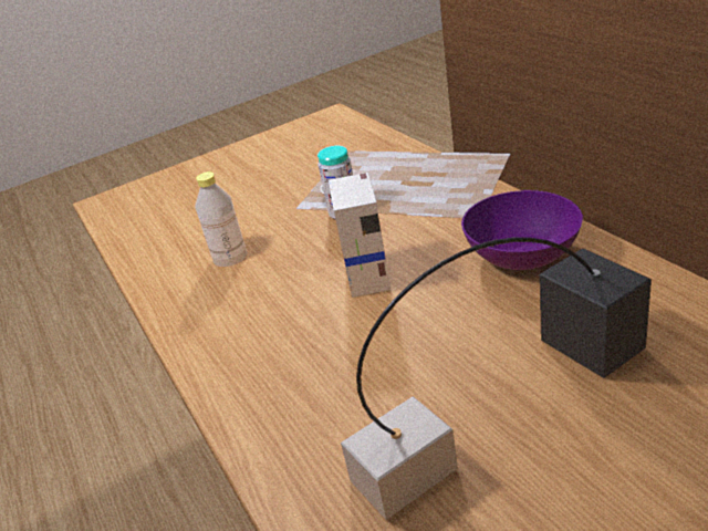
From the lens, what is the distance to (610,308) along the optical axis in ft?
2.75

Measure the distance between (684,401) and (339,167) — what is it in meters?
0.69

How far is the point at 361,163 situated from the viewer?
1.53m

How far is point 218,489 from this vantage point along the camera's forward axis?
5.678 ft

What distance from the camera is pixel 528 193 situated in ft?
3.88

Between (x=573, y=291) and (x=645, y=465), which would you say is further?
(x=573, y=291)

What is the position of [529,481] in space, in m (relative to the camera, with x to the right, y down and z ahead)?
(0.195, 0.240, 0.789)

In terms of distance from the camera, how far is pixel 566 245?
1.06m

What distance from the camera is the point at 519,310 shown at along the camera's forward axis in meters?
1.04

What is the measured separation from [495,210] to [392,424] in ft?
1.70

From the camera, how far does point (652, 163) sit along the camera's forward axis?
1488 millimetres

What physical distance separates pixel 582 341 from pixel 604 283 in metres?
0.08

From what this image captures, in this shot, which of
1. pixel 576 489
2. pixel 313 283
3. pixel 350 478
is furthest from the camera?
pixel 313 283

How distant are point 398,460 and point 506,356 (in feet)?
0.89

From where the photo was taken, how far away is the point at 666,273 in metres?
1.05

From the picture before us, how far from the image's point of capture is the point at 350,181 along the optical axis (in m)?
1.11

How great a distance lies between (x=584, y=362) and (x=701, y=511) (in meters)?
0.23

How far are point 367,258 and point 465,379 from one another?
257 millimetres

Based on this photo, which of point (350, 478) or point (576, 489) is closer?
point (576, 489)

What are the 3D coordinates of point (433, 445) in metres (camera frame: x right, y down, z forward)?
(0.086, 0.196, 0.771)

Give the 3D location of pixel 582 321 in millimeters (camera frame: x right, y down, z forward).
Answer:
(283, 69, 881)

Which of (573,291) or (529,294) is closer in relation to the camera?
(573,291)

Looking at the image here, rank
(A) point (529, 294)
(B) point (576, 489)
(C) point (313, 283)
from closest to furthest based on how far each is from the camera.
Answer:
(B) point (576, 489) → (A) point (529, 294) → (C) point (313, 283)
